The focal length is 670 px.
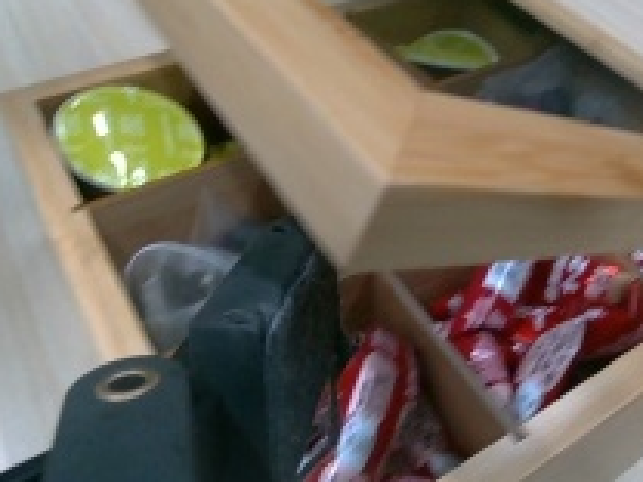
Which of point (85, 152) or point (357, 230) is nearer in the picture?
point (357, 230)

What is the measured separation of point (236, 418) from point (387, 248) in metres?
0.026

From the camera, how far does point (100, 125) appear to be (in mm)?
272

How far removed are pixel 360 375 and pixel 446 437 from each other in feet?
0.131

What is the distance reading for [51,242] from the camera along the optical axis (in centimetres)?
33.0

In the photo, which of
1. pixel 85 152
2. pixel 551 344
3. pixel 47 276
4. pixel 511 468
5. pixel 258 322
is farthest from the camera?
pixel 47 276

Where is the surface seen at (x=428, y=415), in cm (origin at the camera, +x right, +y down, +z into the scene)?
(3.3, 5.3, 20.3)

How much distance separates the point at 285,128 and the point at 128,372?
3.5cm

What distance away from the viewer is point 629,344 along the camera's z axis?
19.5 centimetres

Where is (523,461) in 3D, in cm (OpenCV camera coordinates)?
(5.0, 5.5, 16.2)

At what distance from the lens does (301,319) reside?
79 millimetres

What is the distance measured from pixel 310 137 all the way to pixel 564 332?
0.429ft

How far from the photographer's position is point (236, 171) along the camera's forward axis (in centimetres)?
25.2

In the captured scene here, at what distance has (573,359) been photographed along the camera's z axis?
0.183 metres

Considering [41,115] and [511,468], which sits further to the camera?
[41,115]

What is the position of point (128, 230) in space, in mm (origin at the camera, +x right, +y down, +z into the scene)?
(-64, -4, 246)

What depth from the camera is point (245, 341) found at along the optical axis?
0.070 metres

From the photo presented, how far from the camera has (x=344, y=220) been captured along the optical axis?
0.260 ft

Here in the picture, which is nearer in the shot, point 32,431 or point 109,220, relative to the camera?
point 109,220

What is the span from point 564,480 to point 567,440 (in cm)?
2.8

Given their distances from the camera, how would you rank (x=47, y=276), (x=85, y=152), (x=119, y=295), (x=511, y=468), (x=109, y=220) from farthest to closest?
(x=47, y=276), (x=85, y=152), (x=109, y=220), (x=119, y=295), (x=511, y=468)

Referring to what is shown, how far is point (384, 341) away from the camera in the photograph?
0.187 m
